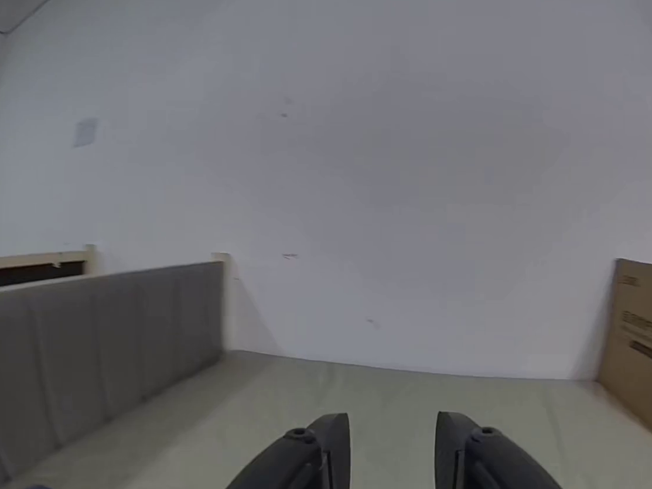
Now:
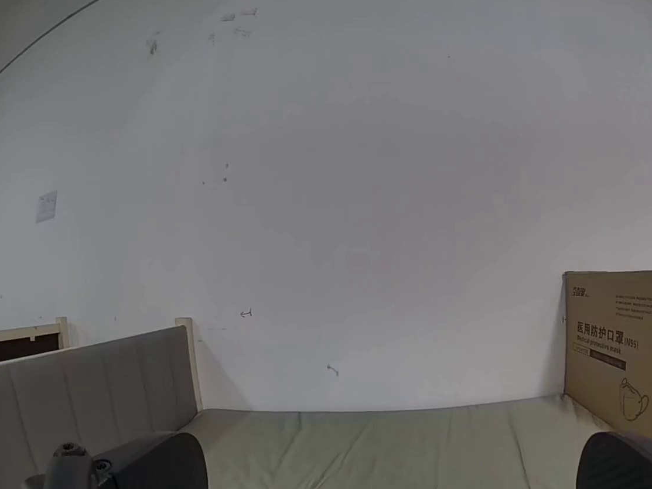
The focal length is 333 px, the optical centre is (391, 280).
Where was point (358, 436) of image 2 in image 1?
[394, 395]
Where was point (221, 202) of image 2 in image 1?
[275, 138]
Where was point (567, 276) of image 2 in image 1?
[619, 262]
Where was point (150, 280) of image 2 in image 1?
[189, 212]
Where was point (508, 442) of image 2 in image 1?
[545, 421]
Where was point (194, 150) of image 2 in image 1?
[251, 83]
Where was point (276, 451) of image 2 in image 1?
[308, 401]
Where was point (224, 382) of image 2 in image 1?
[257, 323]
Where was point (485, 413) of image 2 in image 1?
[521, 388]
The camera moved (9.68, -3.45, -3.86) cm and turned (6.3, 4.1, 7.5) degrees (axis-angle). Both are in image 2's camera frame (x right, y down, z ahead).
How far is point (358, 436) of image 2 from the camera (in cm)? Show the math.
Match in image 1: (394, 395)
Lens distortion: too large to triangulate
Depth by eye ≈ 99.1 cm
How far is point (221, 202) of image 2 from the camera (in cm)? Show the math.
Match in image 1: (275, 138)
Lens distortion: too large to triangulate
Depth by eye ≈ 122.3 cm
